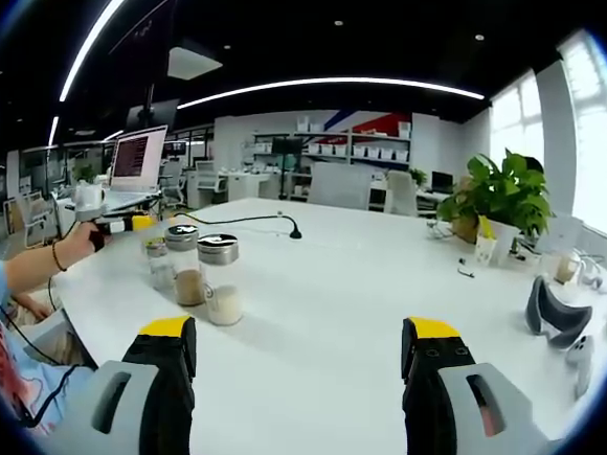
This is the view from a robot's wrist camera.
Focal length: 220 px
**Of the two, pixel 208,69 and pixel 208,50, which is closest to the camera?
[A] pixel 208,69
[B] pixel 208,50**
B

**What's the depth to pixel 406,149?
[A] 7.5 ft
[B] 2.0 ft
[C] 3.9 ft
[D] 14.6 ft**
D

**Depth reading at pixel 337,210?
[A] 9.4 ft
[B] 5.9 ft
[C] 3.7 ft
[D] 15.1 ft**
C

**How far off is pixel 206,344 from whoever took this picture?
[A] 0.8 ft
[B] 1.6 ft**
A

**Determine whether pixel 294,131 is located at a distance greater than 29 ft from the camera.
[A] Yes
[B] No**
B

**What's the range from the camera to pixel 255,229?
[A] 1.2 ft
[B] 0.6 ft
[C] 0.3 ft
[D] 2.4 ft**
D

